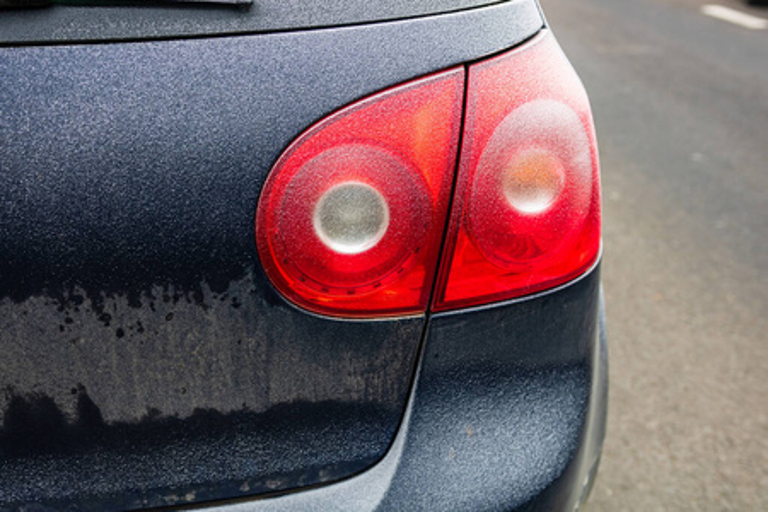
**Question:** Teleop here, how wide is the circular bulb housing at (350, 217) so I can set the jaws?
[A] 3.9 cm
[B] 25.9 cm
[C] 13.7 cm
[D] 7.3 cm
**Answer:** [D]

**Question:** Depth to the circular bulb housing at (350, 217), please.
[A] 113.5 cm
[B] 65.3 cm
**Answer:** [A]

